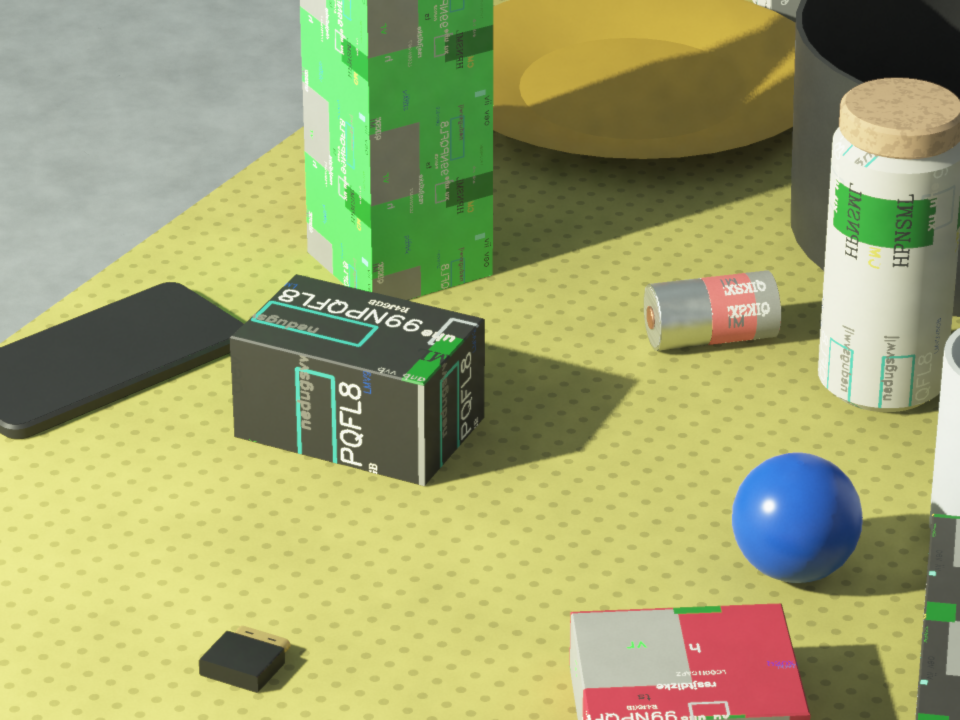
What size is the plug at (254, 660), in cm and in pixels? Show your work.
Physical span ~ 3.1 cm
Endpoints: (211, 647), (279, 668)
Span in pixels = sqrt((279 - 211)**2 + (668 - 647)**2) = 71 px
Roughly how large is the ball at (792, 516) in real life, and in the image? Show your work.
Physical span ~ 5.6 cm
Endpoints: (735, 497), (858, 538)
Span in pixels = sqrt((858 - 735)**2 + (538 - 497)**2) = 130 px
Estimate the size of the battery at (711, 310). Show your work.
Physical span ~ 6.6 cm
Endpoints: (644, 318), (779, 302)
Span in pixels = sqrt((779 - 644)**2 + (318 - 302)**2) = 136 px
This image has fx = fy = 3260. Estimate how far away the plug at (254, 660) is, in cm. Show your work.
Distance = focal length * physical span / span in pixels = 3260 * 3.1 / 71 = 142.3 cm
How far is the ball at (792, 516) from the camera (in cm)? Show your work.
Distance = focal length * physical span / span in pixels = 3260 * 5.6 / 130 = 140.4 cm
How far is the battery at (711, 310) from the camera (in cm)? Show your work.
Distance = focal length * physical span / span in pixels = 3260 * 6.6 / 136 = 158.2 cm
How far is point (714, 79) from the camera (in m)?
1.84
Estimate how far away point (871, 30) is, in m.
1.74
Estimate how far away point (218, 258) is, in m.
1.67
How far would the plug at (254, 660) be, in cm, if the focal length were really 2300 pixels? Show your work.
Distance = focal length * physical span / span in pixels = 2300 * 3.1 / 71 = 100.4 cm
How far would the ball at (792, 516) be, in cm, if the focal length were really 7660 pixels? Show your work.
Distance = focal length * physical span / span in pixels = 7660 * 5.6 / 130 = 330.0 cm
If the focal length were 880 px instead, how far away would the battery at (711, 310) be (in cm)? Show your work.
Distance = focal length * physical span / span in pixels = 880 * 6.6 / 136 = 42.7 cm
